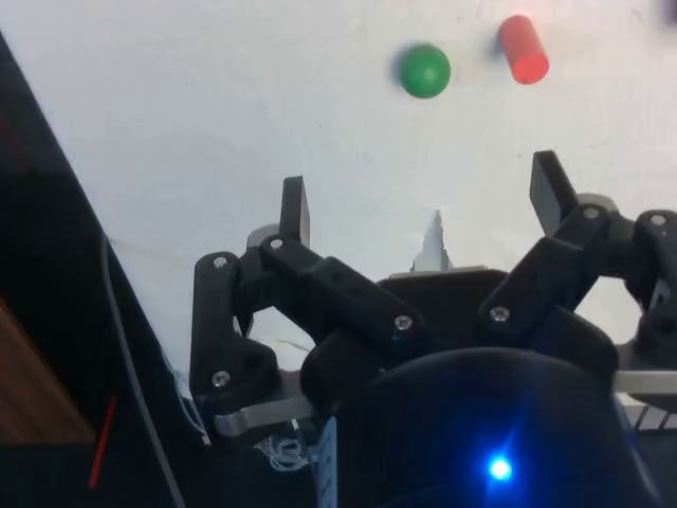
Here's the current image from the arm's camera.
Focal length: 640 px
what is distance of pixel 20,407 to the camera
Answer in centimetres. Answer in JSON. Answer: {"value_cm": 114.3}
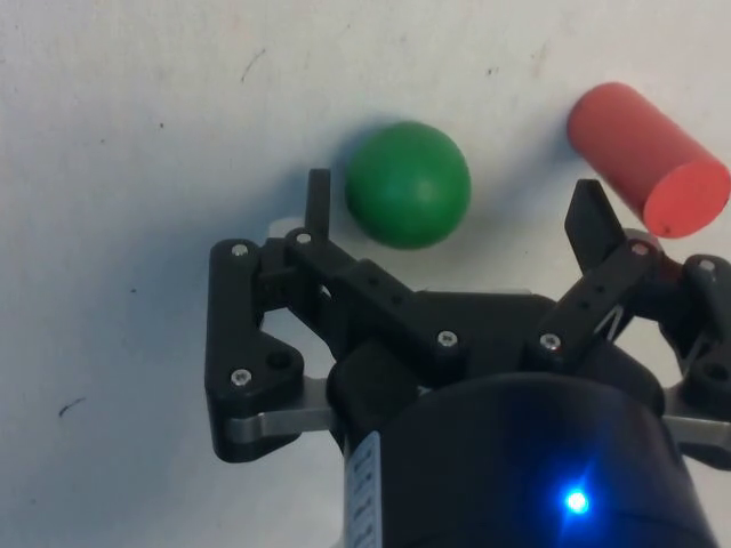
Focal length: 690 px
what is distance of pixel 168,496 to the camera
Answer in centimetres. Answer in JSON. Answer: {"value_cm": 35.5}
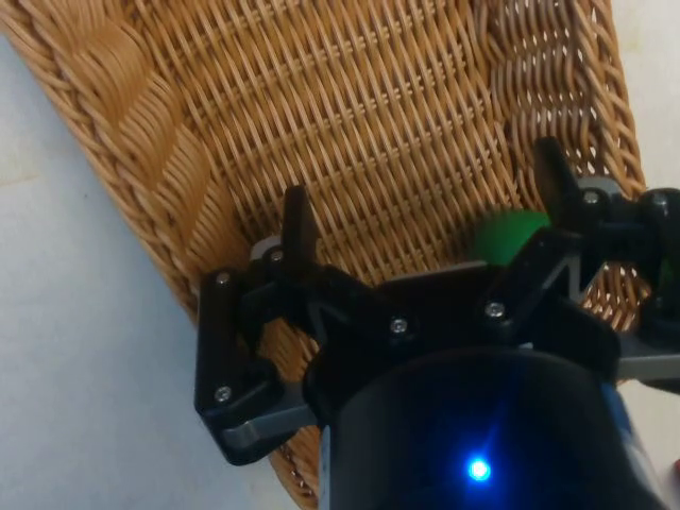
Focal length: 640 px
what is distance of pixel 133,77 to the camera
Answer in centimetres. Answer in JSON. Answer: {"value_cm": 23.1}
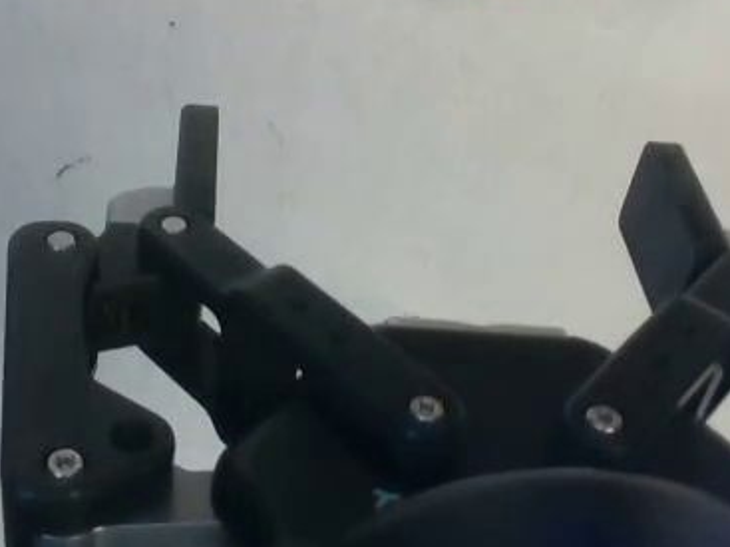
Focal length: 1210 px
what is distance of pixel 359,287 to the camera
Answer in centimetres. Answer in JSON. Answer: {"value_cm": 50.1}
